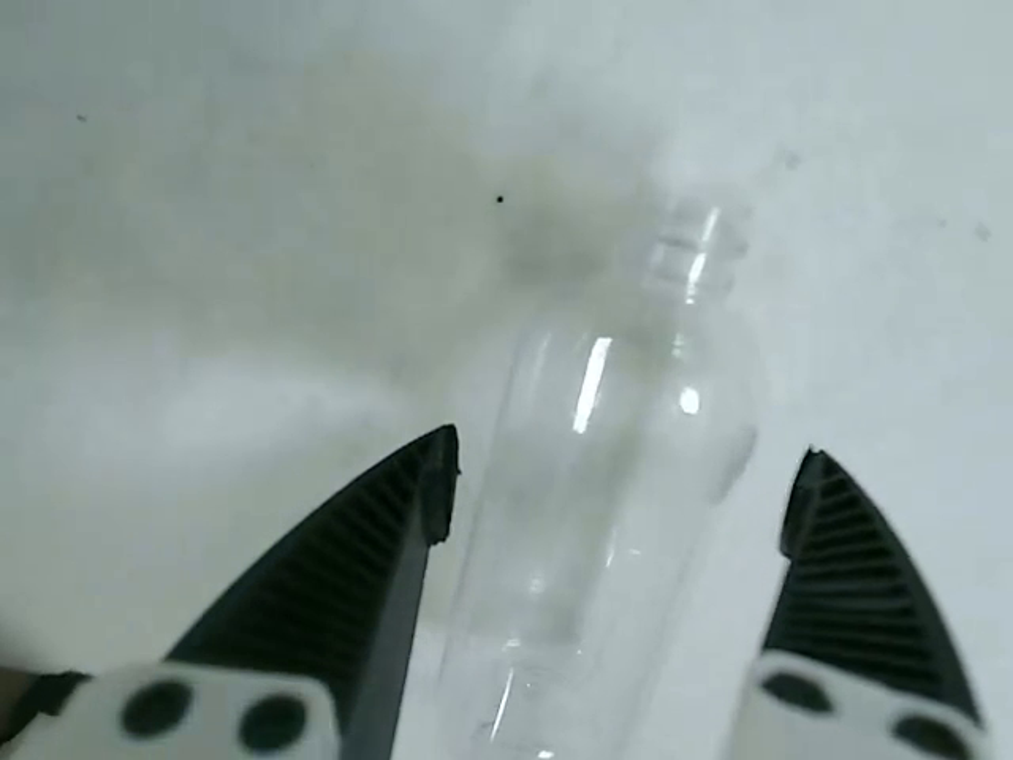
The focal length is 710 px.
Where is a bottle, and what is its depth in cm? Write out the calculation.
Pixel: (624, 436)
Opposite edges: (490, 454), (707, 514)
Size in pixels = √((707 - 490)² + (514 - 454)²) = 225 px
Real size ≈ 5.5 cm
Depth = focal length · real size / size in pixels = 710 · 5.5 / 225 = 17.4 cm
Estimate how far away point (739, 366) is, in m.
0.162
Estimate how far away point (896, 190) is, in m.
0.152
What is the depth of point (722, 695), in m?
0.191
